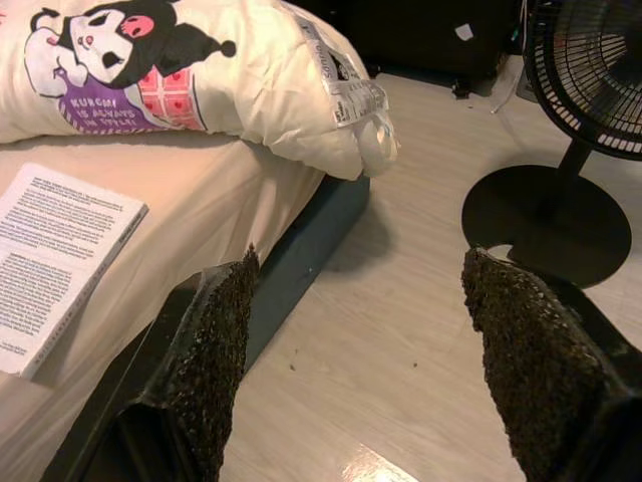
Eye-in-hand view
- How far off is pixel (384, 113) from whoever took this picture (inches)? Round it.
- 21 in, roughly.
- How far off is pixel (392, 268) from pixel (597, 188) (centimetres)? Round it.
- About 49 cm apart.
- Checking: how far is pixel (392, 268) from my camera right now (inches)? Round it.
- Roughly 35 in from the viewpoint.
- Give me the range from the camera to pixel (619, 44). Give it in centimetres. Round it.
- 54 cm or so.
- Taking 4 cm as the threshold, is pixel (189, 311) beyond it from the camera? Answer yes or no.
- Yes.
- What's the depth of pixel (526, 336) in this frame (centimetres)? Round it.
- I'd estimate 8 cm.
